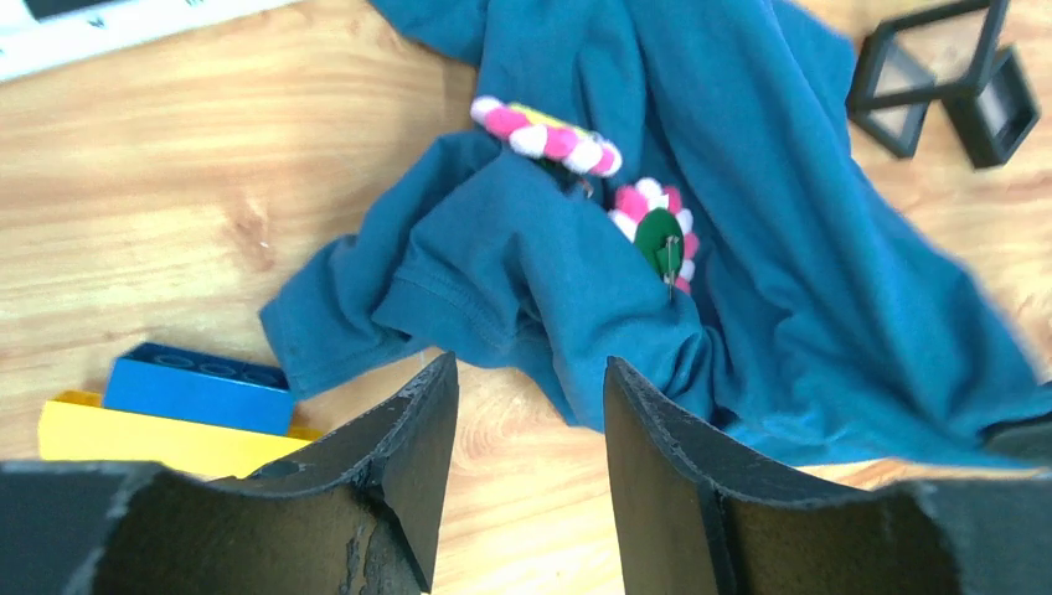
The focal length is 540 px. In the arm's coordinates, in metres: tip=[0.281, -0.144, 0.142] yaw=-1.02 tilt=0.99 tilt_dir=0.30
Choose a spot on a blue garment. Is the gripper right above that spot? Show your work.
Blue garment: pixel (838, 350)
Going straight down, the gripper lands at: (438, 347)
Gap right in the image ≈ 0.163 m
Gap up in the image ≈ 0.002 m
Image right, in the arm's axes = (cos(yaw), sin(yaw)) = (cos(-1.02), sin(-1.02)) = (0.523, -0.852)
Image up, in the arm's axes = (-sin(yaw), cos(yaw)) = (0.852, 0.523)
Move = gap right × image right + gap up × image up = 0.163 × (0.523, -0.852) + 0.002 × (0.852, 0.523) = (0.087, -0.138) m
Target = tip + move = (0.281, -0.144) + (0.087, -0.138) = (0.368, -0.282) m
Distance to move = √(0.087² + (-0.138)²) = 0.163 m
Lined up (within 0.02 m)? 0.163 ≥ 0.02, so no
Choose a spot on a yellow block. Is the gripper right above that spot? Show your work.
Yellow block: pixel (89, 433)
Going straight down, the gripper lands at: (438, 347)
Gap right in the image ≈ -0.134 m
Gap up in the image ≈ -0.031 m
Image right, in the arm's axes = (cos(yaw), sin(yaw)) = (cos(-1.02), sin(-1.02)) = (0.523, -0.852)
Image up, in the arm's axes = (-sin(yaw), cos(yaw)) = (0.852, 0.523)
Move = gap right × image right + gap up × image up = -0.134 × (0.523, -0.852) + (-0.031) × (0.852, 0.523) = (-0.096, 0.098) m
Target = tip + move = (0.281, -0.144) + (-0.096, 0.098) = (0.185, -0.046) m
Distance to move = √((-0.096)² + 0.098²) = 0.137 m
Lined up (within 0.02 m)? 0.137 ≥ 0.02, so no
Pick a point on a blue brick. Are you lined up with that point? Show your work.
Blue brick: pixel (173, 383)
Going straight down, the gripper lands at: (438, 347)
Gap right in the image ≈ -0.107 m
Gap up in the image ≈ -0.013 m
Image right, in the arm's axes = (cos(yaw), sin(yaw)) = (cos(-1.02), sin(-1.02)) = (0.523, -0.852)
Image up, in the arm's axes = (-sin(yaw), cos(yaw)) = (0.852, 0.523)
Move = gap right × image right + gap up × image up = -0.107 × (0.523, -0.852) + (-0.013) × (0.852, 0.523) = (-0.067, 0.084) m
Target = tip + move = (0.281, -0.144) + (-0.067, 0.084) = (0.214, -0.060) m
Distance to move = √((-0.067)² + 0.084²) = 0.107 m
Lined up (within 0.02 m)? 0.107 ≥ 0.02, so no
